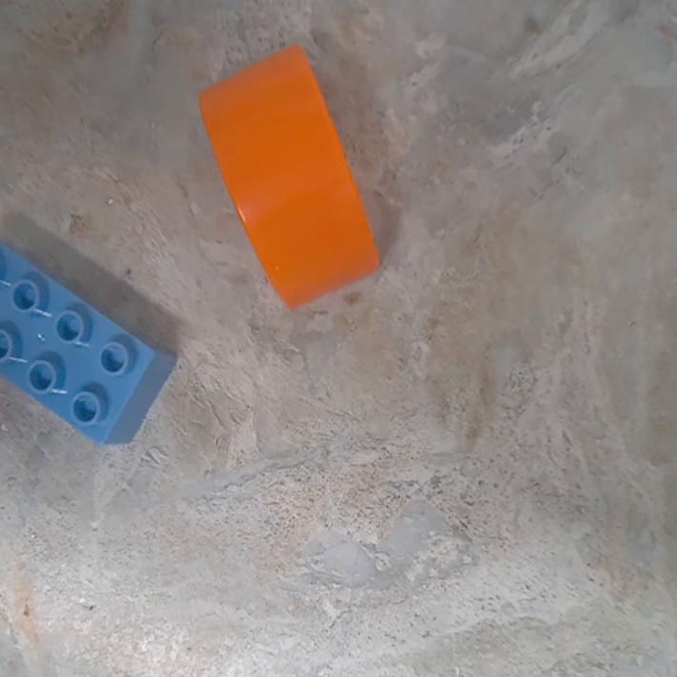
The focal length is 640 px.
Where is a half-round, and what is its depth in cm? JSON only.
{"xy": [288, 175], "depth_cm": 16.9}
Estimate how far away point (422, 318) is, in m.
0.204
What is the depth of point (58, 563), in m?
0.217
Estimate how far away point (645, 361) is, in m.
0.197
